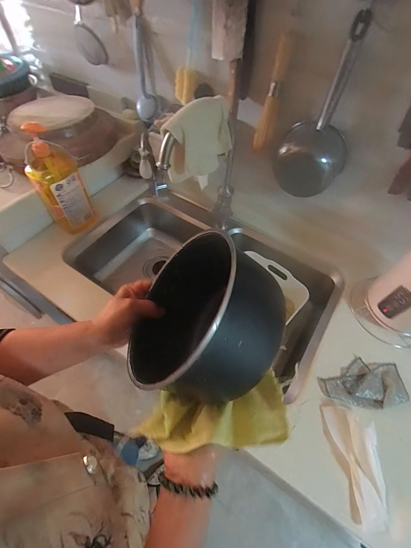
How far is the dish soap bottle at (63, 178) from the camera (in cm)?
69.3
